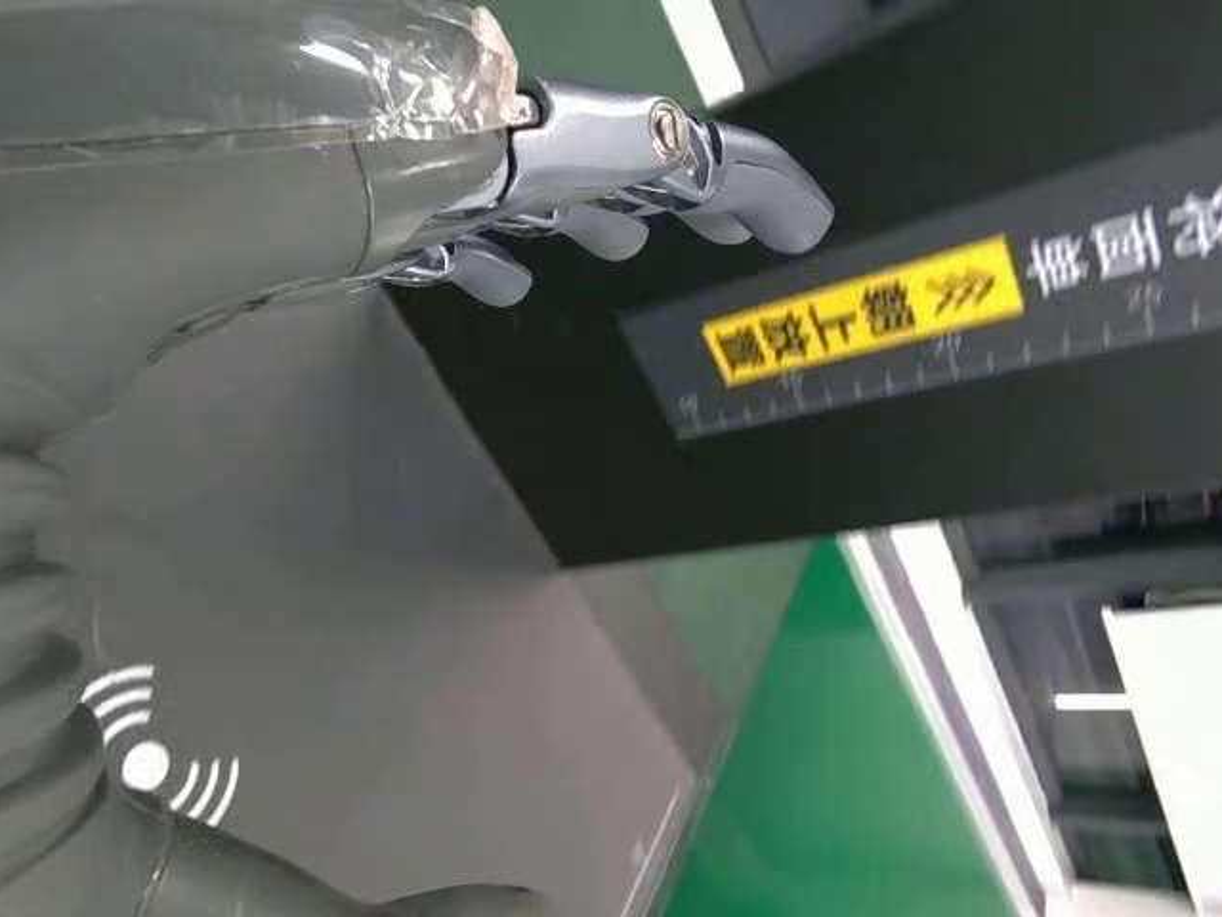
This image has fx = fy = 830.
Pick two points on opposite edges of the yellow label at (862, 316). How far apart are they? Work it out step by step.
Actual size ≈ 2.2 cm
Endpoints: (852, 280), (872, 349)
Size in the image = √((872 - 852)² + (349 - 280)²) = 72 px
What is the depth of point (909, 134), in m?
0.210
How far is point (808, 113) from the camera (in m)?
0.218
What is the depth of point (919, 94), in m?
0.204
